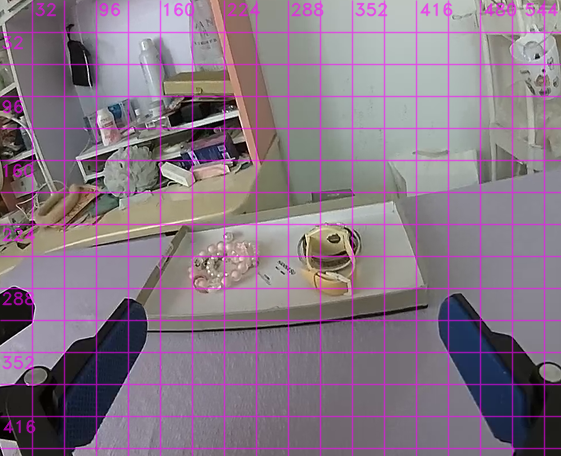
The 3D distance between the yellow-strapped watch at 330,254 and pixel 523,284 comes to twenty-one centimetres.
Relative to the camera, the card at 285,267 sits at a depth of forty centimetres.
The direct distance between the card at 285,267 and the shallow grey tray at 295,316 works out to ten centimetres.
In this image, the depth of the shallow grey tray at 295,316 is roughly thirty-one centimetres.
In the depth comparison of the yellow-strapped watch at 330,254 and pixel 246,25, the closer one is the yellow-strapped watch at 330,254.
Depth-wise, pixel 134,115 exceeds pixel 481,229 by fifty-seven centimetres.
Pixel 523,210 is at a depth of thirty-seven centimetres.
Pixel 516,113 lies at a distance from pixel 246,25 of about sixty-eight centimetres.
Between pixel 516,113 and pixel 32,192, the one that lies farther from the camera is pixel 32,192.
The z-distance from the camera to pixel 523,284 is twenty-seven centimetres.
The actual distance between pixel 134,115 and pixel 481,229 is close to ninety-three centimetres.
